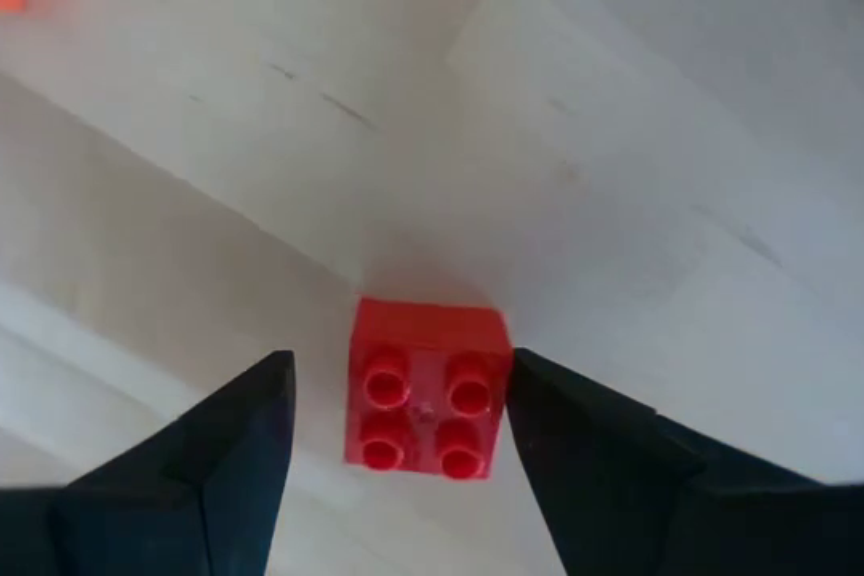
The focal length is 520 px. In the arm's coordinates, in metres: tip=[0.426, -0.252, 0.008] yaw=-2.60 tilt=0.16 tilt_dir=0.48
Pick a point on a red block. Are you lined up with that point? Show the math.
Red block: pixel (431, 351)
Spot straight below the gripper: (410, 373)
Offset right in the picture ≈ 0.004 m
Offset up in the picture ≈ 0.008 m
Picture right, in the arm's axes = (cos(yaw), sin(yaw)) = (cos(-2.60), sin(-2.60)) = (-0.857, -0.516)
Picture up, in the arm's axes = (-sin(yaw), cos(yaw)) = (0.516, -0.857)
Move = offset right · picture right + offset up · picture up = 0.004 · (-0.857, -0.516) + 0.008 · (0.516, -0.857) = (0.001, -0.009) m
Target = tip + move = (0.426, -0.252) + (0.001, -0.009) = (0.427, -0.261) m
Distance to move = √(0.001² + (-0.009)²) = 0.009 m
Lined up (within 0.02 m)? 0.009 < 0.02, so yes
